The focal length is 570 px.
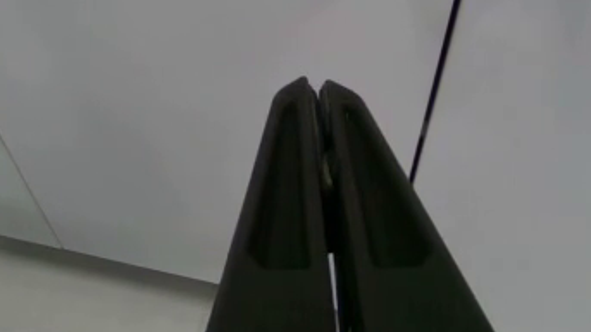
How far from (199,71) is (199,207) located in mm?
181

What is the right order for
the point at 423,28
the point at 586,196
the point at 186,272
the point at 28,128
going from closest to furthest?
the point at 423,28
the point at 586,196
the point at 28,128
the point at 186,272

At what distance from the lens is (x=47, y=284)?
77.1 centimetres

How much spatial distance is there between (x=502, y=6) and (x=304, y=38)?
0.120 m

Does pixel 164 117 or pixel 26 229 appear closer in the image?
pixel 164 117

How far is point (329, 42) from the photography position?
353 millimetres

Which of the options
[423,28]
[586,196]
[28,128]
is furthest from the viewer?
[28,128]

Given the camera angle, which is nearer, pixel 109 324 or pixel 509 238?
pixel 509 238

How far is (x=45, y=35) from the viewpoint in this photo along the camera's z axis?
1.350ft

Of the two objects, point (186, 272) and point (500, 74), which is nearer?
point (500, 74)

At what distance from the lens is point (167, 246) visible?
2.046ft

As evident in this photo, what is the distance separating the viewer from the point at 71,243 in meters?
0.685

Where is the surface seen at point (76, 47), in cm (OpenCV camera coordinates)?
(-16.7, -9.0, 41.3)

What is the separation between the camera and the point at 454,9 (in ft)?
1.039

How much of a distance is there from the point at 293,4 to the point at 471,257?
288 millimetres

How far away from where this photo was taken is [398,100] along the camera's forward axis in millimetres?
378

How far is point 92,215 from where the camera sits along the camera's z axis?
2.013 feet

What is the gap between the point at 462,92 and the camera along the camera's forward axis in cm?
36.0

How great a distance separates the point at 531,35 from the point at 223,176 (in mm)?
278

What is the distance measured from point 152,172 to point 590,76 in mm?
365

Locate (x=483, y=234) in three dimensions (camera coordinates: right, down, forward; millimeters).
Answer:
(153, 56, 472)

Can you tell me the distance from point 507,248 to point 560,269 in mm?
50

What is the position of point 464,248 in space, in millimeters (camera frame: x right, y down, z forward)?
(143, 70, 494)
